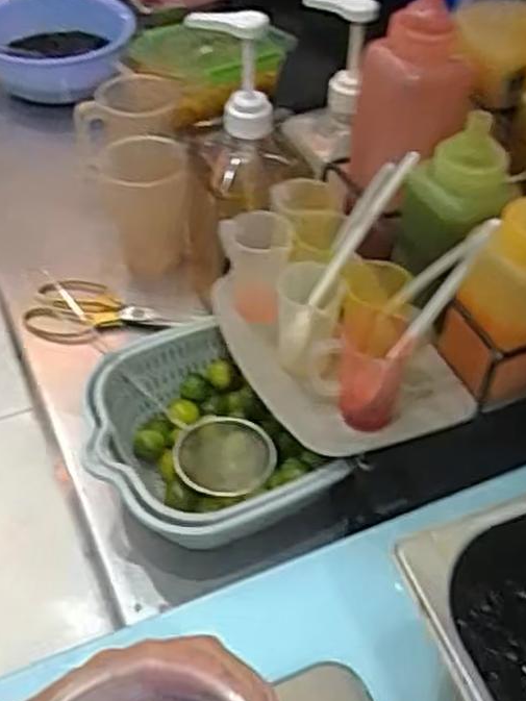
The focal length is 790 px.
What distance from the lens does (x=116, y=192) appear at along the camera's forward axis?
93.9 centimetres

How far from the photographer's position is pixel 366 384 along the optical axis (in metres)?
0.574

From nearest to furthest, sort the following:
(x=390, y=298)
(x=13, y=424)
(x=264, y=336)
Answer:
(x=390, y=298) → (x=264, y=336) → (x=13, y=424)

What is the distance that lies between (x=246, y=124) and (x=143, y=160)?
213 mm

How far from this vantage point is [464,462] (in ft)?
2.101

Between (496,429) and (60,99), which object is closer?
(496,429)

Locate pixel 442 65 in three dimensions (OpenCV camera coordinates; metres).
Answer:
(0.143, -0.228, 0.634)

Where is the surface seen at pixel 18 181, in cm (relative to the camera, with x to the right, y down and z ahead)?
(-32.0, -22.1, 106.0)

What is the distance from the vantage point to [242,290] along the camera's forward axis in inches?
26.67

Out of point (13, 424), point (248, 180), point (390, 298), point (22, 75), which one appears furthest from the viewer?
point (13, 424)

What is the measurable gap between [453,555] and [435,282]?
0.197m

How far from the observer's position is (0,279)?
106.7 centimetres

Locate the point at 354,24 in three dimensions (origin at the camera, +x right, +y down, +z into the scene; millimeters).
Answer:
(83, -292, 715)

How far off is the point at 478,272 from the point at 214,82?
0.579 meters

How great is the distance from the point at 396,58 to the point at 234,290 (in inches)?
9.03

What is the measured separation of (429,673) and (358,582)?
3.26 inches

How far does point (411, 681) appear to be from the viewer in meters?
0.521

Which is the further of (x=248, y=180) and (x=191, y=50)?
(x=191, y=50)

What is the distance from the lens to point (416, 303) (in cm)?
56.7

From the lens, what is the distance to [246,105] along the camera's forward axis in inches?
28.18

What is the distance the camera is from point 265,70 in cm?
109.7

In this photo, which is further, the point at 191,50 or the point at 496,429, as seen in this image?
the point at 191,50

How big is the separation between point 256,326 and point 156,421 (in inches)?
4.97
